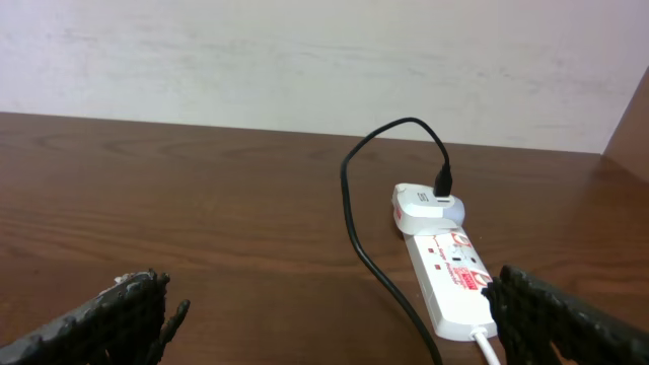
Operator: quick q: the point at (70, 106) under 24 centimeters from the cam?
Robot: no
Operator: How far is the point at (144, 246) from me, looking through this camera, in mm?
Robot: The depth is 335 millimeters.
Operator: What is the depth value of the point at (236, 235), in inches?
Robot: 14.1 inches from the camera.
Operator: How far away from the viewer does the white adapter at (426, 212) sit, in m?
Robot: It's about 0.335 meters away.
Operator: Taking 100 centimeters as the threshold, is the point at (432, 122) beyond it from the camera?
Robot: no
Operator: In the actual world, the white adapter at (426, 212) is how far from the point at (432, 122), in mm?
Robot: ~324 millimeters
